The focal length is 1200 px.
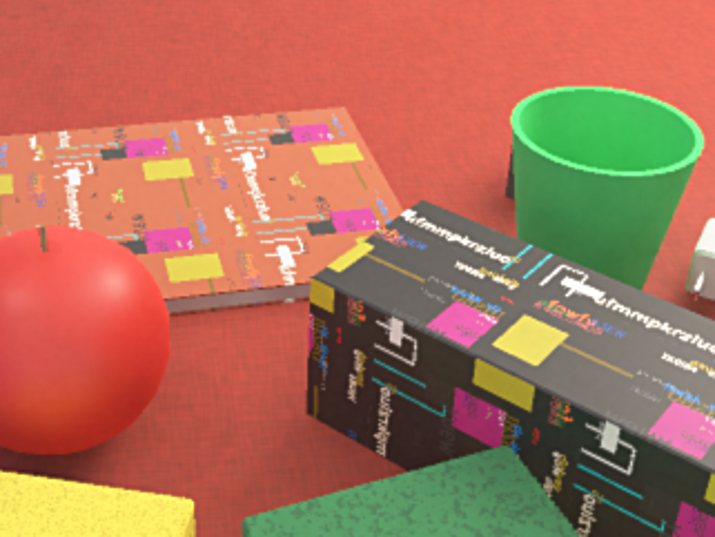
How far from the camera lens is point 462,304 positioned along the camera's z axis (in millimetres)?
413

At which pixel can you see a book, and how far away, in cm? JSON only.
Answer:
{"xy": [152, 197], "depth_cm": 56.5}

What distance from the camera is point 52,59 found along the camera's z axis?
0.707 m

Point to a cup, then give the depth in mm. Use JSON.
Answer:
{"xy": [600, 201], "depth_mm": 480}

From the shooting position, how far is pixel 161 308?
1.386ft

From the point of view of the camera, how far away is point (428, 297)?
41.6 cm

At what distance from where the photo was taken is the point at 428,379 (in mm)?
409
